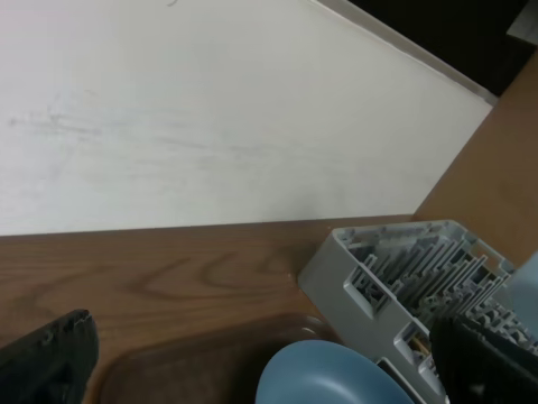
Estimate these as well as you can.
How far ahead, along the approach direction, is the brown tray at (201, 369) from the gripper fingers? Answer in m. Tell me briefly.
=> Roughly 0.192 meters ahead of the tips.
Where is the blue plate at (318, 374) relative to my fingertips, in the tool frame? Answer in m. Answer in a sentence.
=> Measured from the fingertips in the gripper's own frame, the blue plate at (318, 374) lies 0.061 meters right, 0.281 meters down and 0.210 meters forward.
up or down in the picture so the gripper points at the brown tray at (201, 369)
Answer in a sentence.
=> Go down to aim at the brown tray at (201, 369).
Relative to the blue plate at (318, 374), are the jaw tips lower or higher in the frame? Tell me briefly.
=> In the frame, the jaw tips appear higher than the blue plate at (318, 374).
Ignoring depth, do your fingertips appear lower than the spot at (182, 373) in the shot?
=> No.
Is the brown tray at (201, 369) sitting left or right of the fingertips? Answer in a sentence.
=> For the brown tray at (201, 369), it's left.
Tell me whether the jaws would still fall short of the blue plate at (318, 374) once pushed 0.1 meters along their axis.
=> Yes
